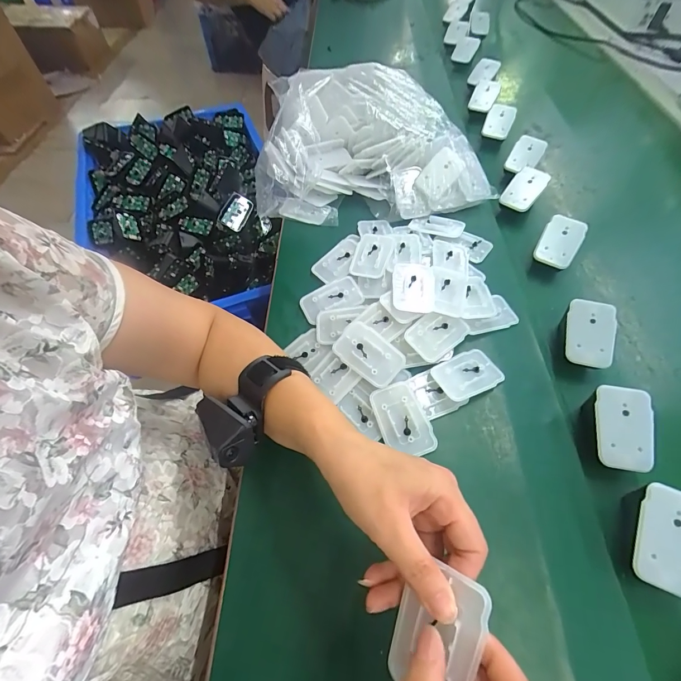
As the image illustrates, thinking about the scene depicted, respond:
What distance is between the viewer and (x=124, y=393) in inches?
9.96

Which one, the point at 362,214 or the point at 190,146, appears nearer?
the point at 362,214

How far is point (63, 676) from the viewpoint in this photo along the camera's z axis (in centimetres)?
17.7

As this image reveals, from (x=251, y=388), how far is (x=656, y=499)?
0.31m

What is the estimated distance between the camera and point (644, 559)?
249mm

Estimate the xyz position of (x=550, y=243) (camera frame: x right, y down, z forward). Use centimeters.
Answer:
(25.0, -11.5, 41.4)

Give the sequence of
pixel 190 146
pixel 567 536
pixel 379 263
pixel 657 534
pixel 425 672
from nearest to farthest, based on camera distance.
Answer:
pixel 425 672
pixel 657 534
pixel 567 536
pixel 379 263
pixel 190 146

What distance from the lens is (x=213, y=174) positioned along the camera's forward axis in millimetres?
703

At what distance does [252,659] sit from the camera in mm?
249

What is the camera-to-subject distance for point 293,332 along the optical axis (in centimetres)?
39.1

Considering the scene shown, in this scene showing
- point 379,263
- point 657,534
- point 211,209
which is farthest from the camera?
point 211,209

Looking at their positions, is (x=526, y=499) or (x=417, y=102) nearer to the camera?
(x=526, y=499)

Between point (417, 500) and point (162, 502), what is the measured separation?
23.6cm

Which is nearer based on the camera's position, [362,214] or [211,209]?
[362,214]

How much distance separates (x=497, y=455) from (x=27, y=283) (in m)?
0.36

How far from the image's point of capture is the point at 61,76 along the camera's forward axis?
1.69m

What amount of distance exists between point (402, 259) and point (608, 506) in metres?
0.31

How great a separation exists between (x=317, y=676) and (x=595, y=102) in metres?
1.16

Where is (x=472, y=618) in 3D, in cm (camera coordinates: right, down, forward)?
(6.9, 14.6, 18.3)

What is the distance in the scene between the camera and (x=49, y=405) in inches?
7.24

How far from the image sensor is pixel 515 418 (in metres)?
0.32

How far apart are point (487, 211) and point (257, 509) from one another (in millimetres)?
455

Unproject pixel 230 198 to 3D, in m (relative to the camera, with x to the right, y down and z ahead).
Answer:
(-0.205, -0.265, 0.651)
